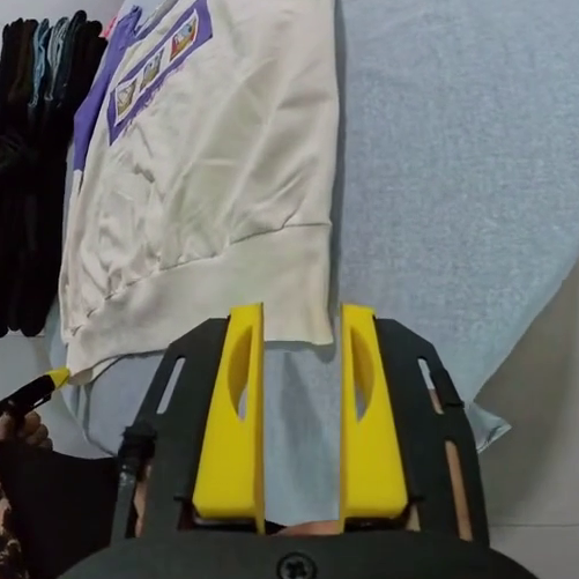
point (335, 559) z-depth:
4.1 centimeters
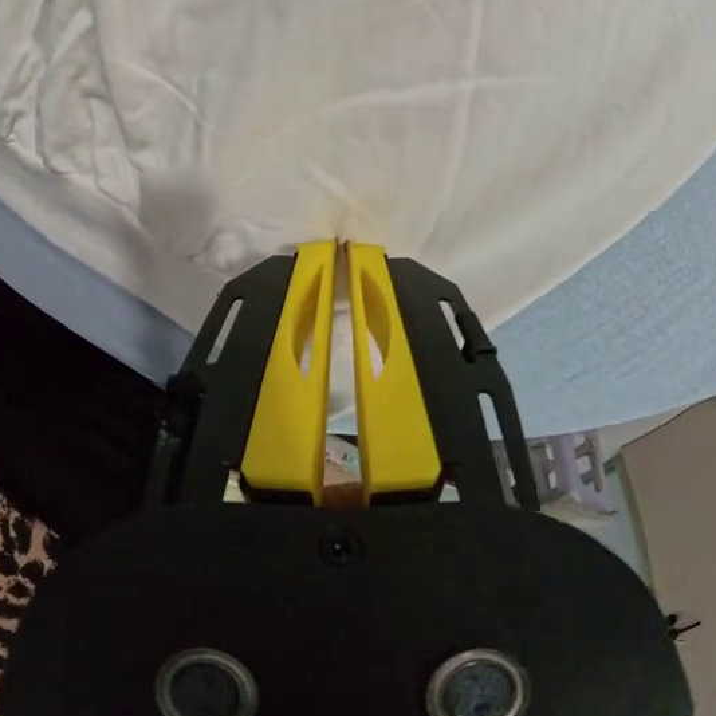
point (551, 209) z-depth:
17.7 centimeters
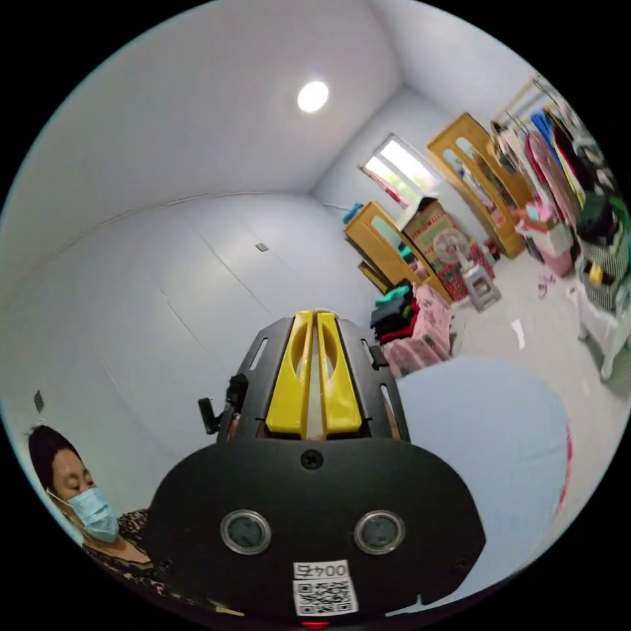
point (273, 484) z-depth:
3.7 centimeters
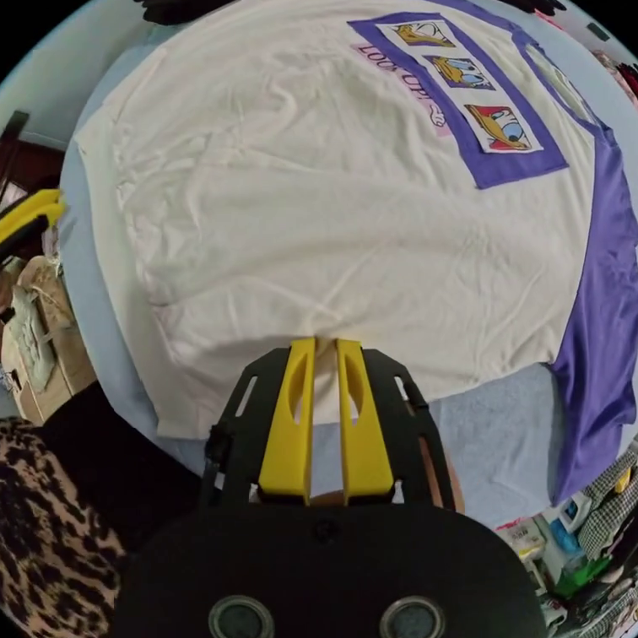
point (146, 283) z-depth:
23.4 centimeters
